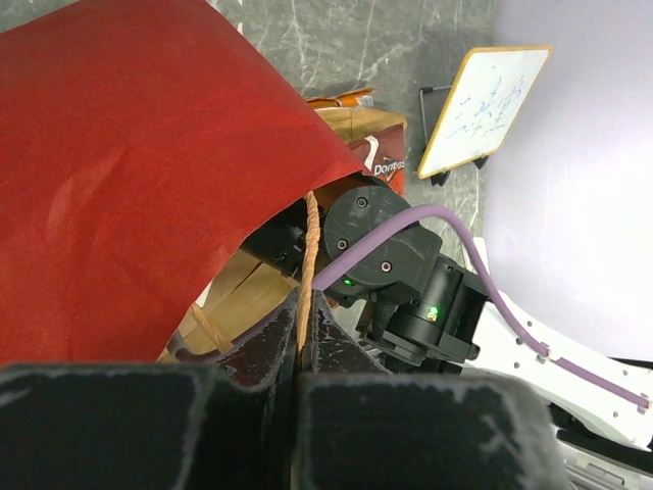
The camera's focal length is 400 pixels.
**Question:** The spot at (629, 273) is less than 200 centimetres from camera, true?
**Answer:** yes

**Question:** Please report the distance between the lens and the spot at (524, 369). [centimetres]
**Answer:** 29.9 centimetres.

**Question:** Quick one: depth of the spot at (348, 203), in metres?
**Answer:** 0.221 metres, roughly.

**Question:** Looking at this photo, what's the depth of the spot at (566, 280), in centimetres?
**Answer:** Its depth is about 81.0 centimetres.

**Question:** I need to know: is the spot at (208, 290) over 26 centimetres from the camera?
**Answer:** yes

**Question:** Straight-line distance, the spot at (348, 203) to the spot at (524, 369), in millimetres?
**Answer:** Somewhere around 196 millimetres.

